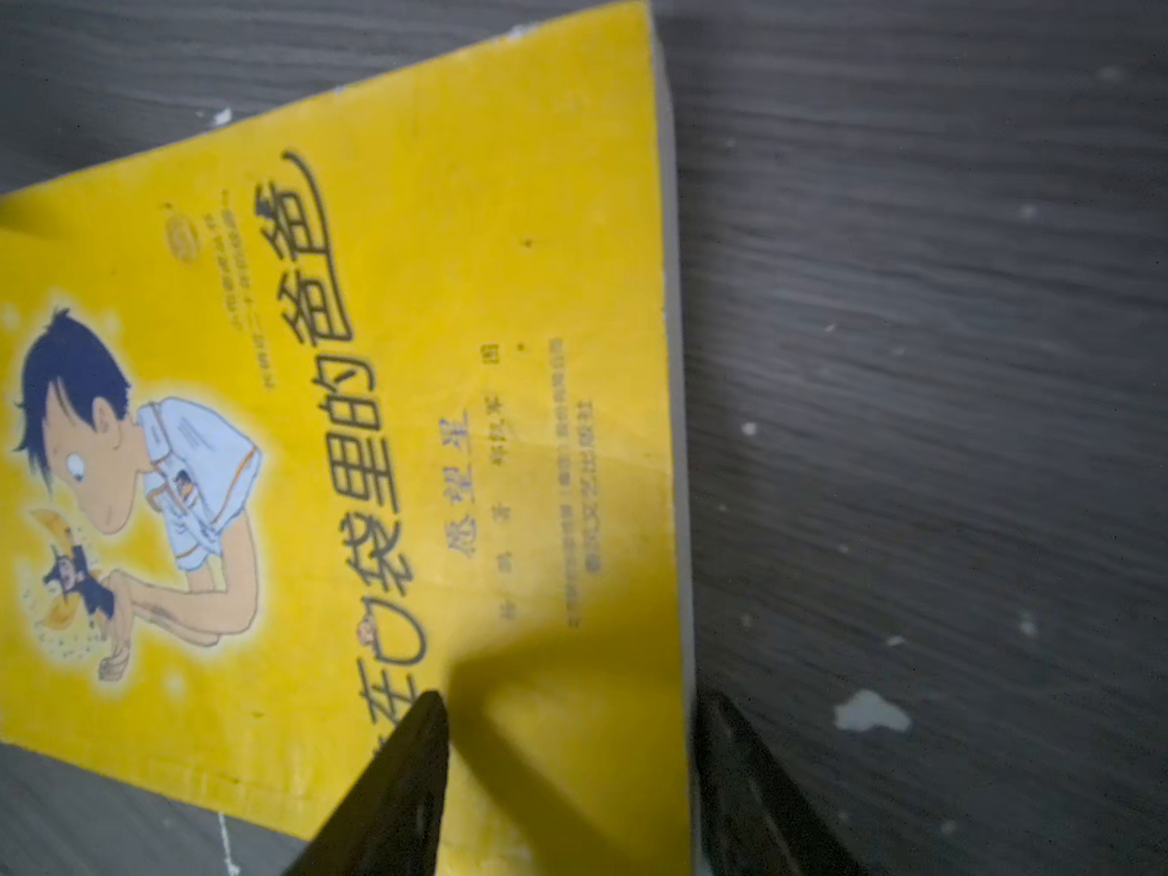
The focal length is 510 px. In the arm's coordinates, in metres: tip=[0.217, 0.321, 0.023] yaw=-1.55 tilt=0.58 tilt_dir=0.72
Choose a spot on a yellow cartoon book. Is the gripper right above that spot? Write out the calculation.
Yellow cartoon book: pixel (305, 357)
Where the gripper would land: (566, 717)
Error right in the picture ~ -0.051 m
Error up in the picture ~ 0.063 m
Picture right, in the arm's axes = (cos(yaw), sin(yaw)) = (cos(-1.55), sin(-1.55)) = (0.021, -1.000)
Picture up, in the arm's axes = (-sin(yaw), cos(yaw)) = (1.000, 0.021)
Move = error right * picture right + error up * picture up = -0.051 * (0.021, -1.000) + 0.063 * (1.000, 0.021) = (0.062, 0.052) m
Target = tip + move = (0.217, 0.321) + (0.062, 0.052) = (0.279, 0.373) m
Length of the move = sqrt(0.062**2 + 0.052**2) = 0.081 m
Lined up (within 0.02 m)? 0.081 >= 0.02, so no
